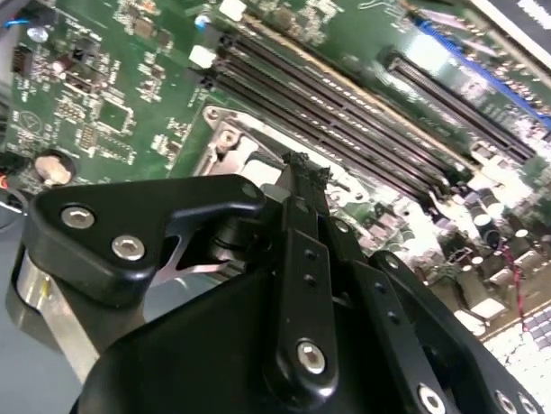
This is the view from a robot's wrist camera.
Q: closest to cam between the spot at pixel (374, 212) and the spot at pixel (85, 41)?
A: spot at pixel (85, 41)
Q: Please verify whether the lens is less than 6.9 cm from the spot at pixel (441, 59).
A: No.
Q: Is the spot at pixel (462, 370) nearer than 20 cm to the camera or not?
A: Yes.
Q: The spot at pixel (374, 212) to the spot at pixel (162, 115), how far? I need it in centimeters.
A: 13.2
